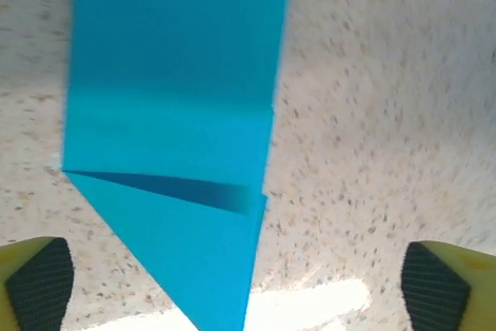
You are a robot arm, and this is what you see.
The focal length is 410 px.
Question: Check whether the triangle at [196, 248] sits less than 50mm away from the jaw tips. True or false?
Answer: false

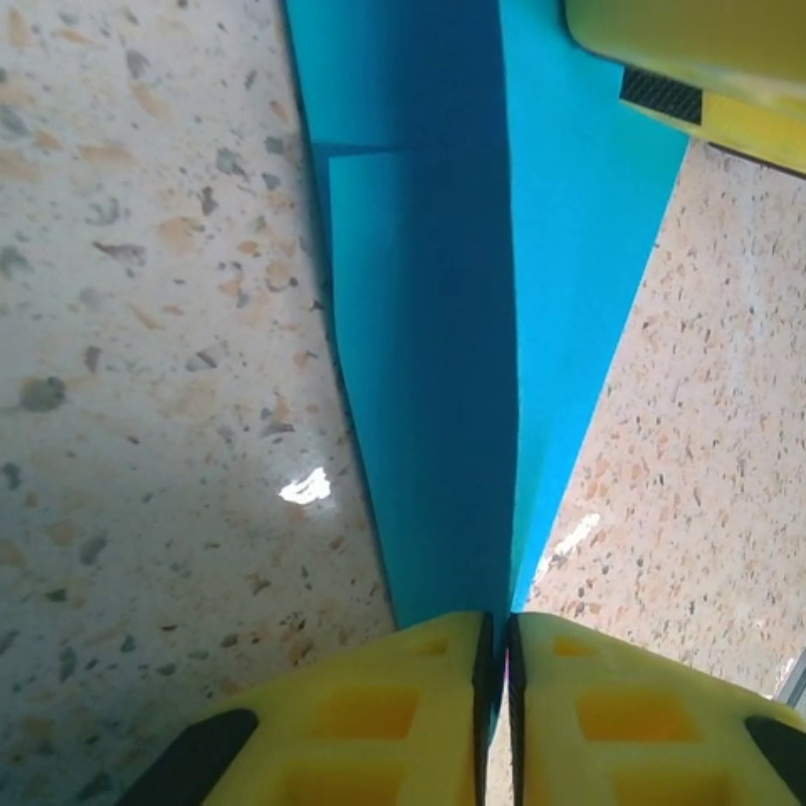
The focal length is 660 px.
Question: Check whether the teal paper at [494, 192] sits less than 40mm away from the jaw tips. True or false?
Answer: false

